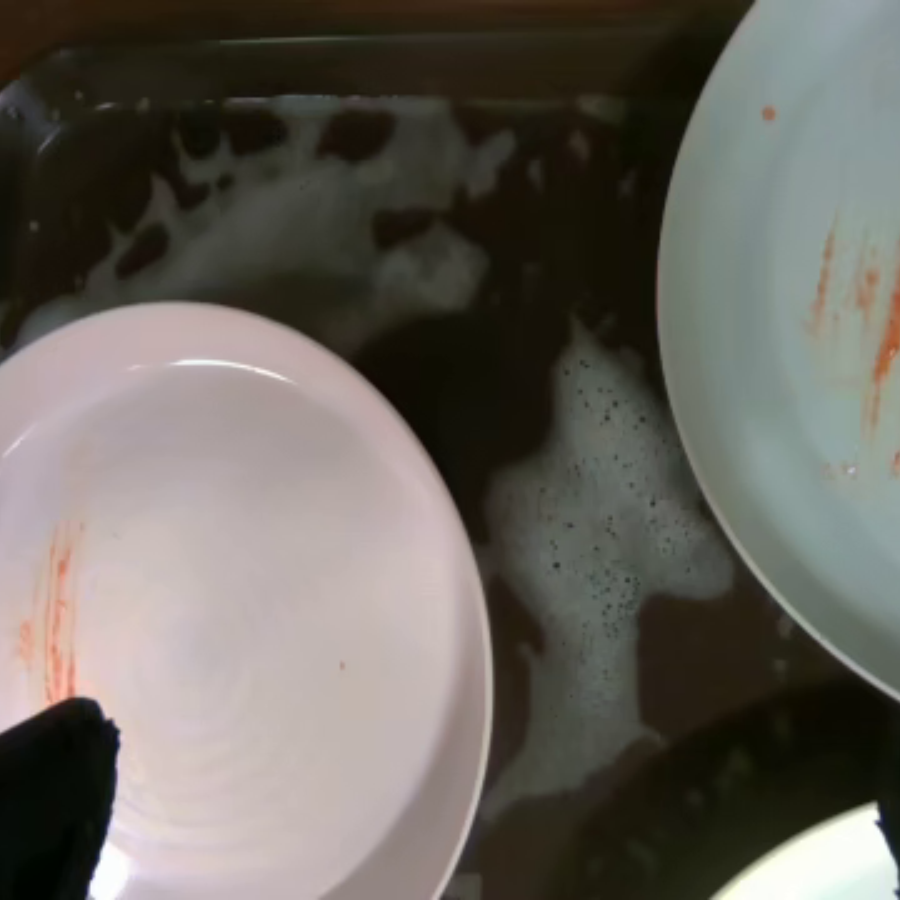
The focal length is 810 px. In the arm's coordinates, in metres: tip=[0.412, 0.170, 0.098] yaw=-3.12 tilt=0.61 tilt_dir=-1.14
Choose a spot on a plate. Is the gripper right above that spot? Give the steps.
Plate: at (176, 551)
Where the gripper would land: (607, 645)
Error right in the picture: about -0.120 m
Error up in the picture: about 0.021 m
Picture right, in the arm's axes = (cos(yaw), sin(yaw)) = (cos(-3.12), sin(-3.12)) = (-1.000, -0.022)
Picture up, in the arm's axes = (-sin(yaw), cos(yaw)) = (0.022, -1.000)
Move = error right * picture right + error up * picture up = -0.120 * (-1.000, -0.022) + 0.021 * (0.022, -1.000) = (0.120, -0.018) m
New position = tip + move = (0.412, 0.170) + (0.120, -0.018) = (0.532, 0.152) m
Distance to move = sqrt(0.120^2 + (-0.018)^2) = 0.121 m
Lined up (within 0.02 m)? 0.121 >= 0.02, so no
